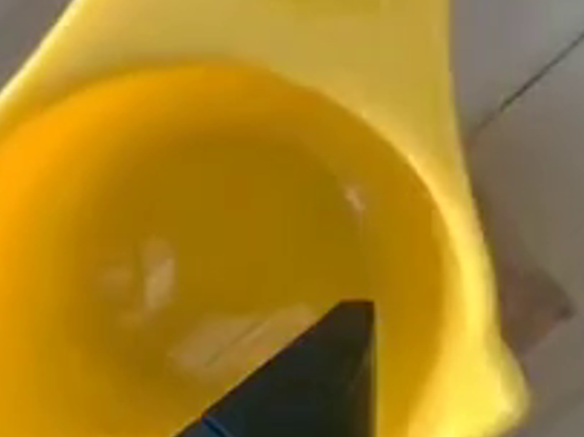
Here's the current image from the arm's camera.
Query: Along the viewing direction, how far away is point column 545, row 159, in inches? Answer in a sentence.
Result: Point column 545, row 159 lies at roughly 6.0 inches from the camera.
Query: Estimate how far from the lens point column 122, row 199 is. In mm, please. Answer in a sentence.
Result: The camera sees point column 122, row 199 at a depth of 149 millimetres.
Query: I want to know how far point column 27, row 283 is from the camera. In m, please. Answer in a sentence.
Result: Measured from the camera, point column 27, row 283 is 0.140 metres away.
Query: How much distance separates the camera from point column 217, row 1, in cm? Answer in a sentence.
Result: The distance between the lens and point column 217, row 1 is 10.6 centimetres.
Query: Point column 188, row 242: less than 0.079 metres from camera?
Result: no
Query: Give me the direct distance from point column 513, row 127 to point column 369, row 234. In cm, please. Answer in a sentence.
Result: distance from point column 513, row 127 to point column 369, row 234 is roughly 3.0 centimetres
